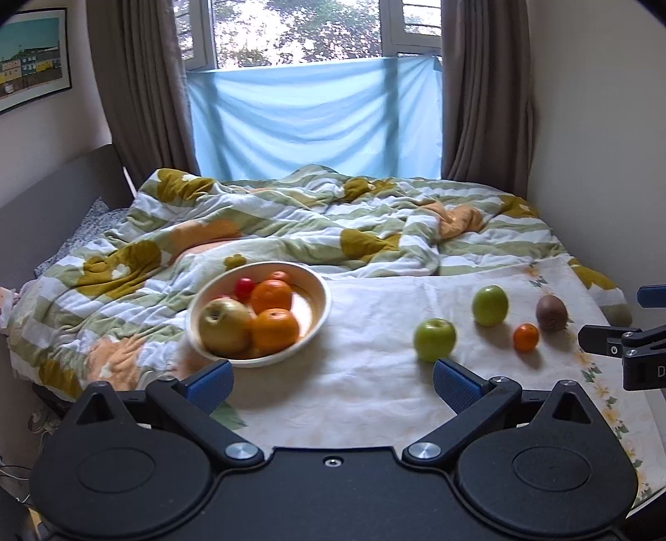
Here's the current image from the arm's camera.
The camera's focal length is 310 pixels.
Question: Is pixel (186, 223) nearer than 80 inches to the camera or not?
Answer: Yes.

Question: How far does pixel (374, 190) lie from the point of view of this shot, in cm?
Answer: 113.5 centimeters.

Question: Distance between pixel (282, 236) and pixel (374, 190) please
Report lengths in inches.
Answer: 16.9 inches.

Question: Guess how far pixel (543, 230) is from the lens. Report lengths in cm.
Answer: 84.4 centimeters.

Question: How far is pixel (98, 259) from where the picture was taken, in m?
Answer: 0.794 meters.

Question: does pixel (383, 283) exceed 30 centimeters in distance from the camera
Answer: Yes.

